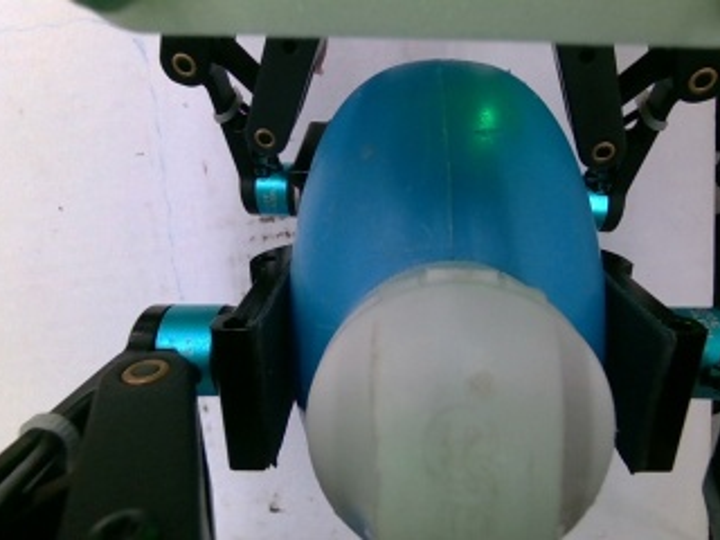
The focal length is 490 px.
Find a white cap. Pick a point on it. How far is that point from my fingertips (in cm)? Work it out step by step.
Where the fingertips would meet: at (433, 302), depth ≈ 11.4 cm
White cap: at (460, 415), depth ≈ 5.8 cm
Forward = object depth - fingertip depth = 5.8 - 11.4 = -5.6 cm
Right of the fingertips ≈ -0.1 cm
Down from the fingertips ≈ 1.0 cm
Straight-line distance = √(forward² + right² + down²) = √((-5.6)² + (-0.1)² + 1.0²) = 5.7 cm
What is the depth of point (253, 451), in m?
0.083
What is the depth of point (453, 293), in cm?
6.8
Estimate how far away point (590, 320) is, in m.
0.087
